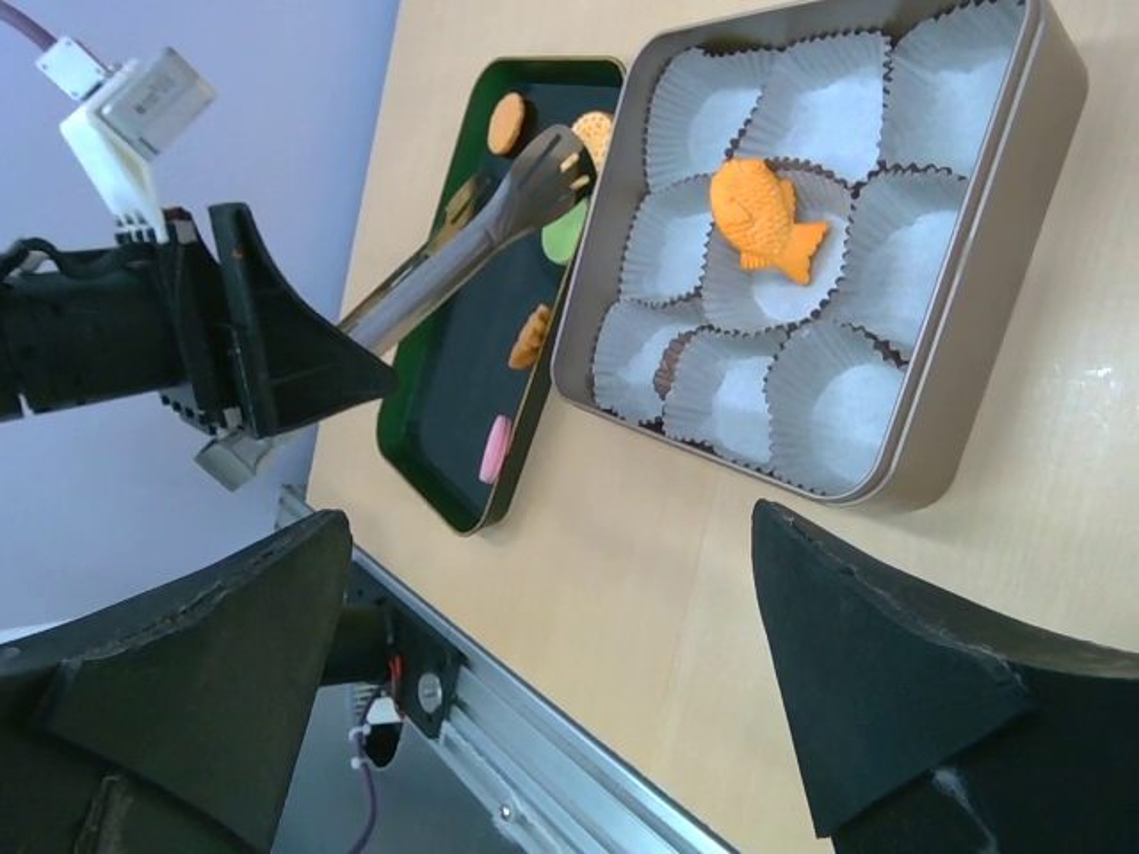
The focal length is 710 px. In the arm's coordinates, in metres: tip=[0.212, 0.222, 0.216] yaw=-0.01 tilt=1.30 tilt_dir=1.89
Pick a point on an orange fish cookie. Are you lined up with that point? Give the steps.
Orange fish cookie: at (750, 196)
Spot straight below the gripper: (933, 565)
Gap right in the image ≈ -0.034 m
Gap up in the image ≈ 0.157 m
Image right, in the arm's axes = (cos(yaw), sin(yaw)) = (cos(-0.01), sin(-0.01)) = (1.000, -0.010)
Image up, in the arm's axes = (-sin(yaw), cos(yaw)) = (0.010, 1.000)
Move = gap right * image right + gap up * image up = -0.034 * (1.000, -0.010) + 0.157 * (0.010, 1.000) = (-0.032, 0.157) m
Target = tip + move = (0.212, 0.222) + (-0.032, 0.157) = (0.180, 0.379) m
Distance to move = sqrt((-0.032)^2 + 0.157^2) = 0.160 m
Lined up (within 0.02 m)? 0.160 >= 0.02, so no
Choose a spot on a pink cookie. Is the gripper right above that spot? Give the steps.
Pink cookie: at (500, 431)
Spot straight below the gripper: (933, 565)
Gap right in the image ≈ -0.243 m
Gap up in the image ≈ 0.101 m
Image right, in the arm's axes = (cos(yaw), sin(yaw)) = (cos(-0.01), sin(-0.01)) = (1.000, -0.010)
Image up, in the arm's axes = (-sin(yaw), cos(yaw)) = (0.010, 1.000)
Move = gap right * image right + gap up * image up = -0.243 * (1.000, -0.010) + 0.101 * (0.010, 1.000) = (-0.242, 0.103) m
Target = tip + move = (0.212, 0.222) + (-0.242, 0.103) = (-0.030, 0.325) m
Distance to move = sqrt((-0.242)^2 + 0.103^2) = 0.263 m
Lined up (within 0.02 m)? 0.263 >= 0.02, so no
